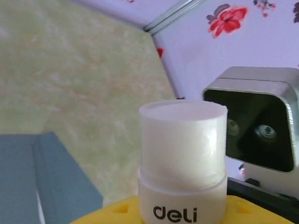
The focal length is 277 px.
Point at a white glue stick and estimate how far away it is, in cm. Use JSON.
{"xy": [182, 173], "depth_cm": 6.4}
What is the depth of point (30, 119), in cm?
38.1
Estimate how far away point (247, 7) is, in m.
0.744
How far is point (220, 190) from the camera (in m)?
0.069
